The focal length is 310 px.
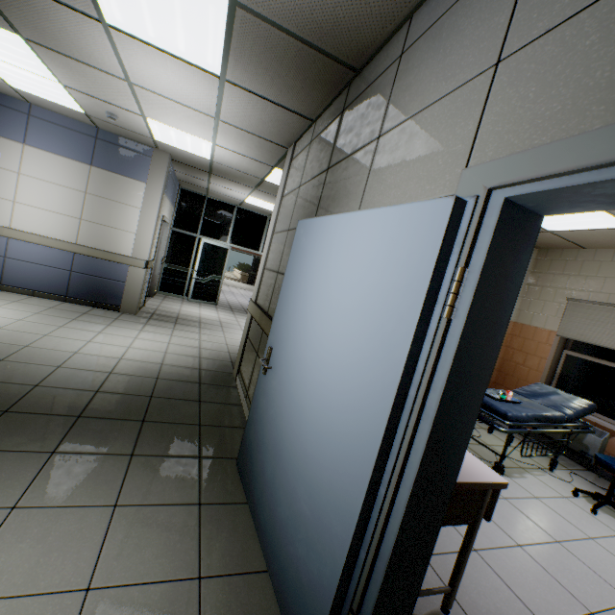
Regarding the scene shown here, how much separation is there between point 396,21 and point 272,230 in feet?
8.39

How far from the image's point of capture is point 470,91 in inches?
48.8

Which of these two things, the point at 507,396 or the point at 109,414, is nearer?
the point at 109,414

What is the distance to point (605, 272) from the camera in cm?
482

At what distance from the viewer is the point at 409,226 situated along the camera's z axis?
1.23 m

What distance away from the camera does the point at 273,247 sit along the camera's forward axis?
3.99 m

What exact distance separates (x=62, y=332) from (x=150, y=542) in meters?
3.83

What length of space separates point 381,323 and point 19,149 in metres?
7.21

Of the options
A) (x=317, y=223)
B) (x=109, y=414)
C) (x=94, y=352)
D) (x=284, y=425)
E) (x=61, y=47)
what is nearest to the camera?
(x=284, y=425)

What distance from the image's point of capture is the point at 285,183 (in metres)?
4.05

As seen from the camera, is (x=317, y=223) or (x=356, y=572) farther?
(x=317, y=223)

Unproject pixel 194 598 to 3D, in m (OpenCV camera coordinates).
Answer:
(-0.55, 1.42, 1.51)

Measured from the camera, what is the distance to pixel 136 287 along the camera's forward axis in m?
6.25

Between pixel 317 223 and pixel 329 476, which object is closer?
pixel 329 476

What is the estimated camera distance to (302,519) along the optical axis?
1.50m

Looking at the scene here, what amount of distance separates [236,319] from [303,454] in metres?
7.32

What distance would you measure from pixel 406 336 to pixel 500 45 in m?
1.14

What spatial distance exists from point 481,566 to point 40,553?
2.71 meters

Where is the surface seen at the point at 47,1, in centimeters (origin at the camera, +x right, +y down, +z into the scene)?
(-214, -252, 254)

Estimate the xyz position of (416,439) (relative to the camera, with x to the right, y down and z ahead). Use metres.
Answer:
(0.39, 0.48, 1.11)

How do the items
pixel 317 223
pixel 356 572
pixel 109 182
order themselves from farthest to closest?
1. pixel 109 182
2. pixel 317 223
3. pixel 356 572

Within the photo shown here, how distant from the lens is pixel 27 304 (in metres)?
5.21

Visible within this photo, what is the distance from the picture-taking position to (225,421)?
319 centimetres
